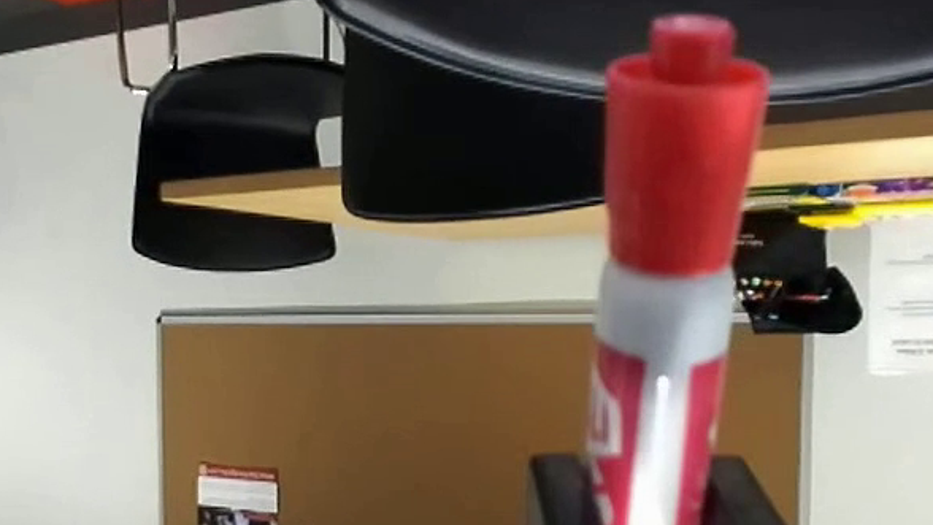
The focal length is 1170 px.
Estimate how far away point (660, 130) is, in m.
0.134
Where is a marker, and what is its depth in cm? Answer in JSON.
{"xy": [670, 308], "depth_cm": 14.4}
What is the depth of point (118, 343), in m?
3.378
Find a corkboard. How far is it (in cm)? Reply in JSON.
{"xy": [351, 432], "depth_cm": 293.9}
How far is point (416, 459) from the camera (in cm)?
283.5
